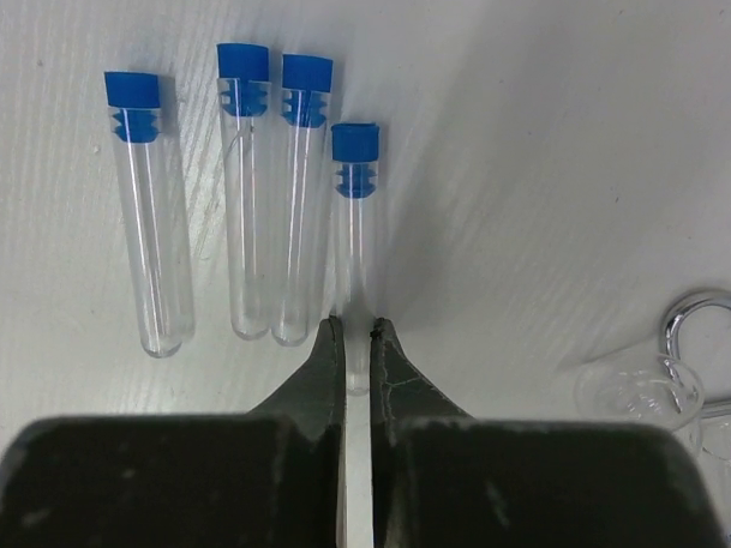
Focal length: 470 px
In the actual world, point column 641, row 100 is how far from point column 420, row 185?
6.4 cm.
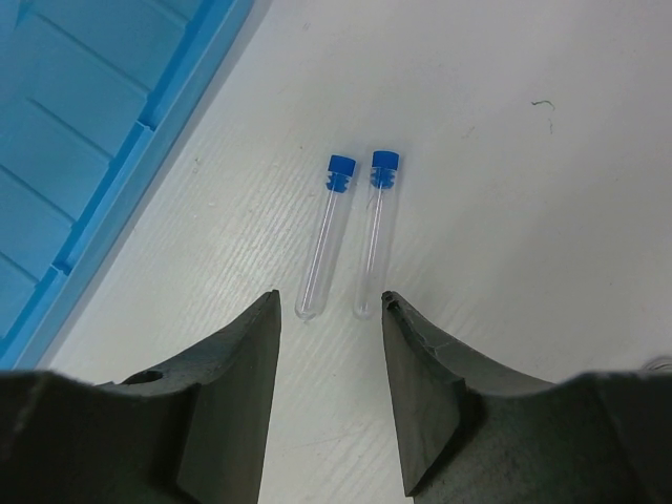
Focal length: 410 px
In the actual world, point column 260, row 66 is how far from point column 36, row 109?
13.0 cm.
